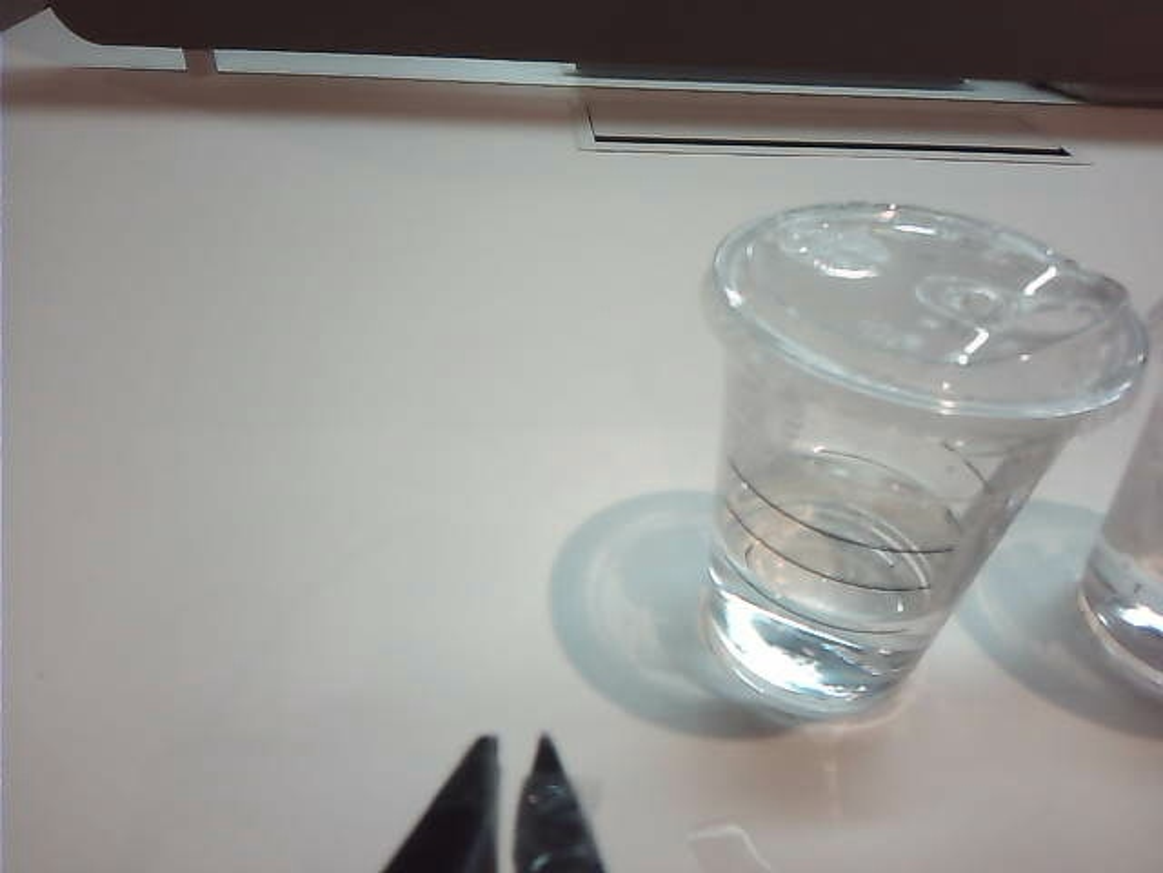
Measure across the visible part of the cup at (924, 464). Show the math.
Actual span ≈ 12.1 cm
Opposite edges: (922, 653), (927, 209)
Span in the image = sqrt((927 - 922)^2 + (653 - 209)^2) = 444 px
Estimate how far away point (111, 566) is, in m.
0.272
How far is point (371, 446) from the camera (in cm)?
32.8
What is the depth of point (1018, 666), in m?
0.261
